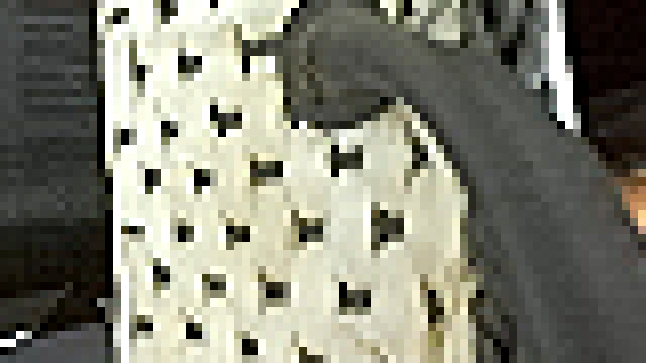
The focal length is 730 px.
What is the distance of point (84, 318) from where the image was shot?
0.577m

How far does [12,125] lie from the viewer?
77.9 cm

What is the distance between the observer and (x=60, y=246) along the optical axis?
804mm

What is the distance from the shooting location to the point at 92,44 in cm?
81.9

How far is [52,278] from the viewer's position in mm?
795

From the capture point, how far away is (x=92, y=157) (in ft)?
2.694

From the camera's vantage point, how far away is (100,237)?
0.820m

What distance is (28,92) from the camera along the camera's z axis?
0.788 metres
